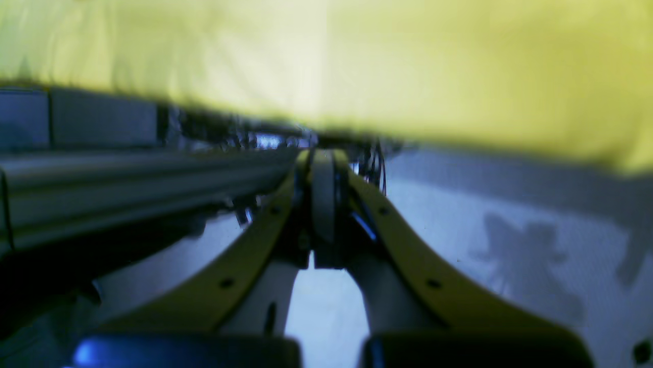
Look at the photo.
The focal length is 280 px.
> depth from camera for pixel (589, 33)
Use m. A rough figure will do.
~0.14 m.
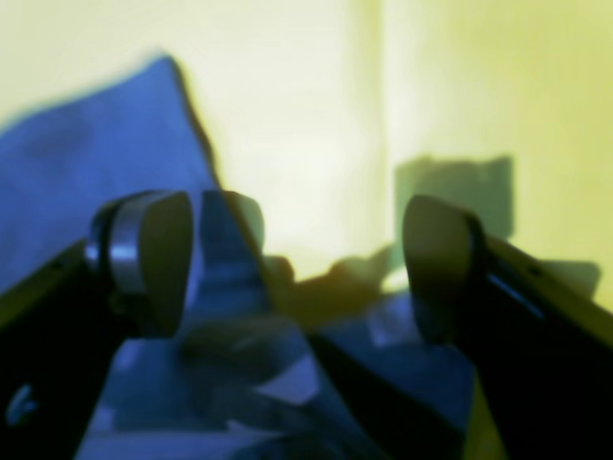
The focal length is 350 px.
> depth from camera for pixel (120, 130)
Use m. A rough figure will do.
~0.15 m.
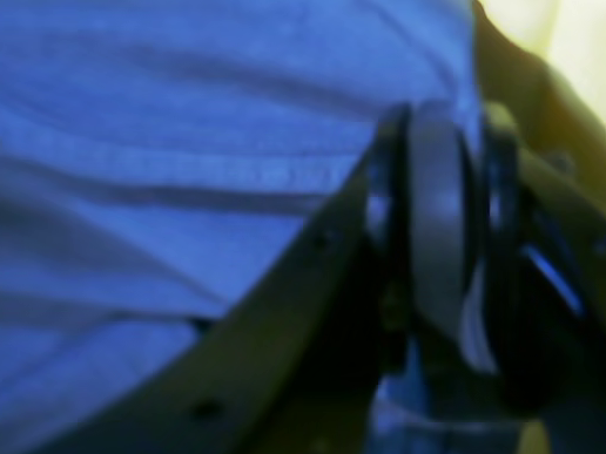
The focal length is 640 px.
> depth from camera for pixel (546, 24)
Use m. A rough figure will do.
~0.18 m.
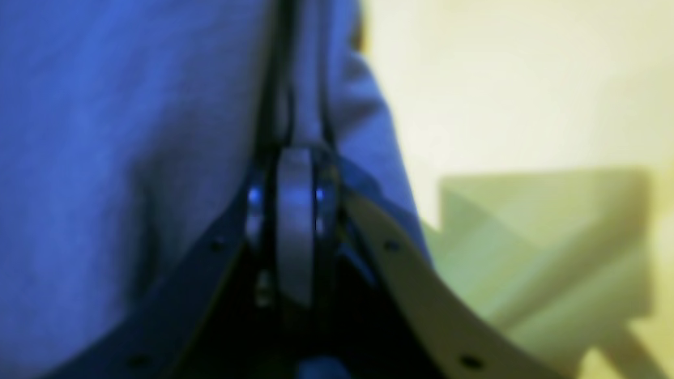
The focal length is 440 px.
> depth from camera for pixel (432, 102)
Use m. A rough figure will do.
~0.12 m.
